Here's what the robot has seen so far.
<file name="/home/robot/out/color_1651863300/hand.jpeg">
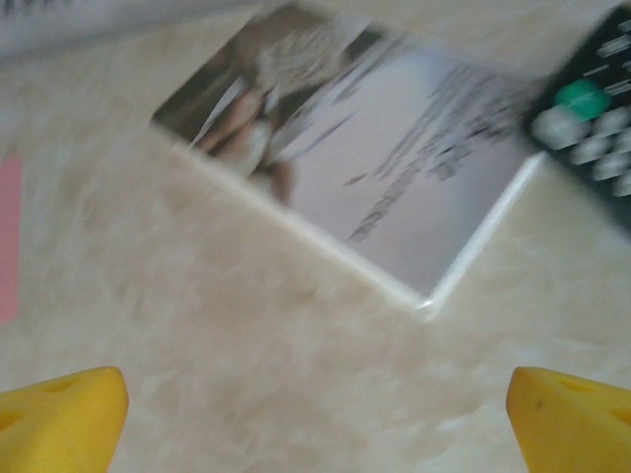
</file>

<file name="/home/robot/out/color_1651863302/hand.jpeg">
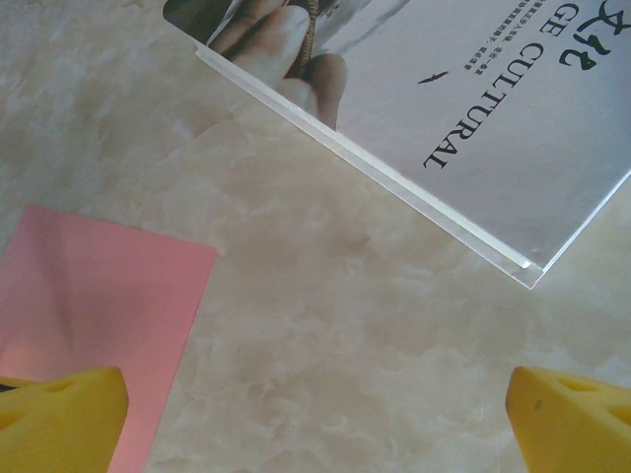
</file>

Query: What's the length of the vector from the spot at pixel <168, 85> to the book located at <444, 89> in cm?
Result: Approx. 21.7 cm
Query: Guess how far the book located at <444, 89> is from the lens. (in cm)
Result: Approx. 16.4 cm
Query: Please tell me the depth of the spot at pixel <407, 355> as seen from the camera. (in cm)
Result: Approx. 17.8 cm
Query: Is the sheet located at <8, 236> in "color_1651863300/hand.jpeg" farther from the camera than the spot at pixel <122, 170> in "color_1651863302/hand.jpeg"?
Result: Yes
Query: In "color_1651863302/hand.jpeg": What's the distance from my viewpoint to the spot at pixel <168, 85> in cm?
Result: Approx. 29.2 cm
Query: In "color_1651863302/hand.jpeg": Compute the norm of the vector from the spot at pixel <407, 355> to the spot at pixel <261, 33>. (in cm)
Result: Approx. 18.5 cm
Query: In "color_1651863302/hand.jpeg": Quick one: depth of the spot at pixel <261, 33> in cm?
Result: Approx. 21.3 cm
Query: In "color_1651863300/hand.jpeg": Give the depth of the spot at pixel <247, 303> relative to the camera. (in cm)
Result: Approx. 27.7 cm
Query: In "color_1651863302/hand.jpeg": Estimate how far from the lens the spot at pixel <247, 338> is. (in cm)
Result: Approx. 20.9 cm
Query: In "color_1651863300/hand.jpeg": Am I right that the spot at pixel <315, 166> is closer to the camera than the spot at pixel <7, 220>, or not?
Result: Yes
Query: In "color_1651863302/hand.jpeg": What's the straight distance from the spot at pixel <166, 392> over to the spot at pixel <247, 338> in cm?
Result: Approx. 5.9 cm
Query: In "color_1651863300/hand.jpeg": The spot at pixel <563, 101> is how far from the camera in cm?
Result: Approx. 22.0 cm
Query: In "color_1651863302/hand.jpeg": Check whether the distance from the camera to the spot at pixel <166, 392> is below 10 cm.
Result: No
